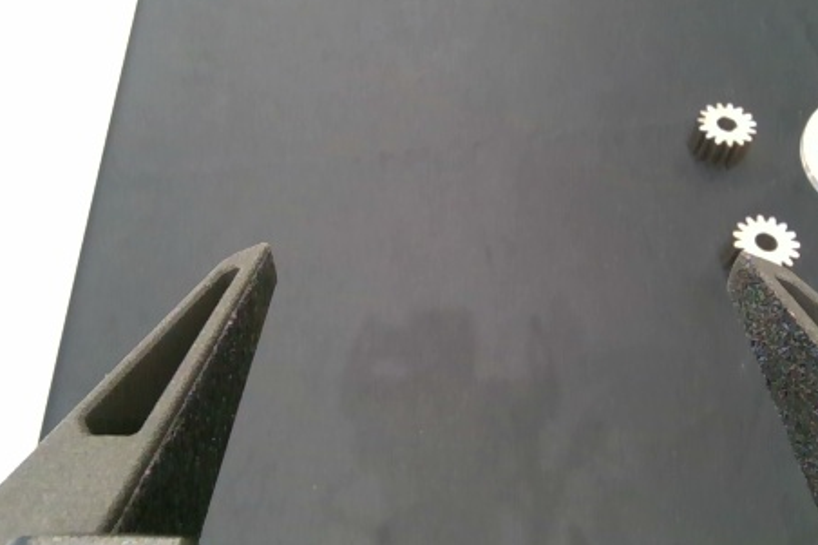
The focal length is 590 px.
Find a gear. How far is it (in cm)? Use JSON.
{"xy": [726, 124], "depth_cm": 43.3}
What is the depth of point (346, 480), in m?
0.34
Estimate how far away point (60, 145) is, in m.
0.46
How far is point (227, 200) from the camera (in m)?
0.43
